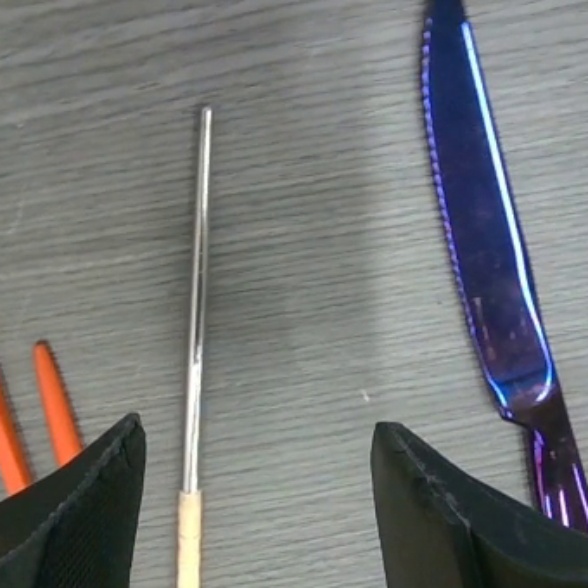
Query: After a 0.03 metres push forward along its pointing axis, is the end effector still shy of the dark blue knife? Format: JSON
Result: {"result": true}
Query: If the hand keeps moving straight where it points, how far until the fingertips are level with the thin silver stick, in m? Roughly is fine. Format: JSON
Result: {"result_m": 0.03}
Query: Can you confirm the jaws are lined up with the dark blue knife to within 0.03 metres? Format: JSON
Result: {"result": false}
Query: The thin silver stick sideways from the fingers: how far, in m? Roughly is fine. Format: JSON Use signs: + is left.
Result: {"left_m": 0.02}
